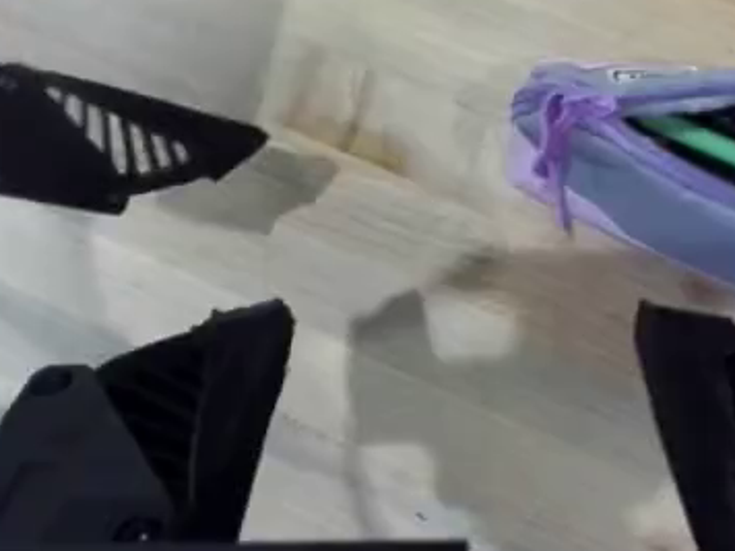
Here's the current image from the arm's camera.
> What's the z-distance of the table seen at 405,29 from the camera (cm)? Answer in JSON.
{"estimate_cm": 39.5}
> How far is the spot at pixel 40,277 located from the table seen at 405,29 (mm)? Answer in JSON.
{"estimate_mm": 236}
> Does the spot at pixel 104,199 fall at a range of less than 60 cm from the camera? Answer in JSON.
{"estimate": true}
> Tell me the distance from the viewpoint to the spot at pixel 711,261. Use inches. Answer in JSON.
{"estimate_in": 12.5}
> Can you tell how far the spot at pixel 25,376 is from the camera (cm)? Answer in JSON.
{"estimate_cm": 42.9}
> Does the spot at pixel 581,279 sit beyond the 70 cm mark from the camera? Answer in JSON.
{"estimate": false}
